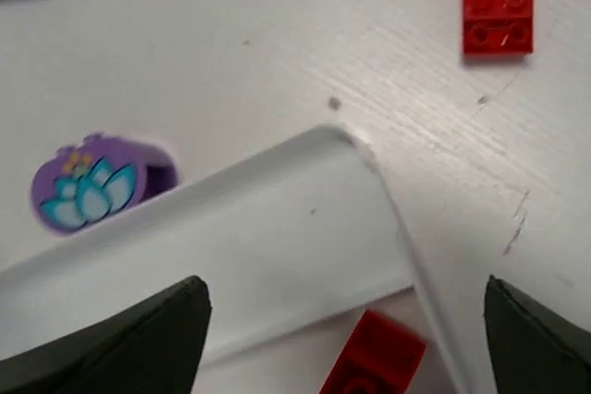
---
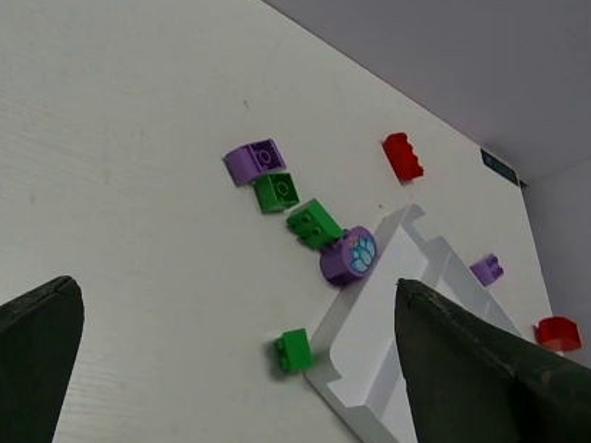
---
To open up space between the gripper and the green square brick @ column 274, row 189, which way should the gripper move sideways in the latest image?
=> Left.
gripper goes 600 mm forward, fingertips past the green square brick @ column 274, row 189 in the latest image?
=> Yep.
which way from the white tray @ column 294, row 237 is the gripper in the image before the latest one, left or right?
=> Right.
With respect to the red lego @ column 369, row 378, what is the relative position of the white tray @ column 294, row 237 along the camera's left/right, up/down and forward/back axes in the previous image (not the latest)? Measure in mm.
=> Left by 38 mm / up by 61 mm / forward by 41 mm.
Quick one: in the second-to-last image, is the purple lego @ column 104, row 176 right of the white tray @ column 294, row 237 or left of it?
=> Left.
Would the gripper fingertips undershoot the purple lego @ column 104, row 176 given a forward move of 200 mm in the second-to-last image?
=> Nope.
